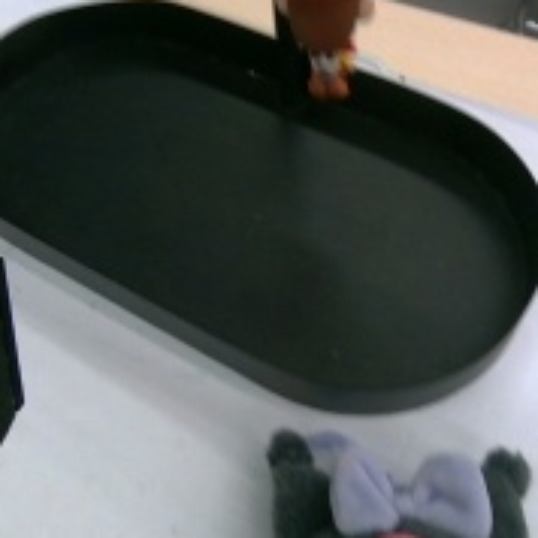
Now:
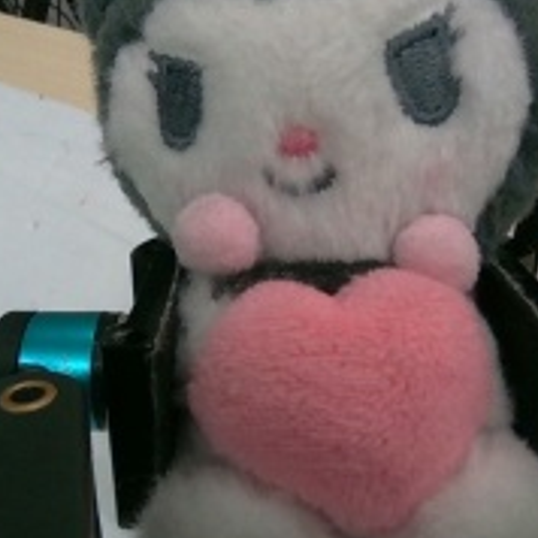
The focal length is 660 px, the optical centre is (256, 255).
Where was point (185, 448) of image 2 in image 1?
out of view
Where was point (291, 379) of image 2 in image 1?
out of view
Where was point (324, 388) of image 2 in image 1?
out of view
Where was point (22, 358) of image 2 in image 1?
on the gripper
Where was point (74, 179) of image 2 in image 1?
out of view
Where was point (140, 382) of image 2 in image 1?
out of view
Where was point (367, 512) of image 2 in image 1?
out of view
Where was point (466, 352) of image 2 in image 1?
out of view
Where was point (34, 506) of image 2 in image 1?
on the gripper
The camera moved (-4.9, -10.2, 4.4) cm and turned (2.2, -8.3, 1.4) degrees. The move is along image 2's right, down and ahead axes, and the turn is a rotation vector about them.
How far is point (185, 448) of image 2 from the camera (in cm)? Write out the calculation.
Same point in image 1: out of view, so can't triangulate
Depth by eye ≈ 7.4 cm
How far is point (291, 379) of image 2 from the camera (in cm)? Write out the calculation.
Same point in image 1: out of view, so can't triangulate
Depth by eye ≈ 6.1 cm
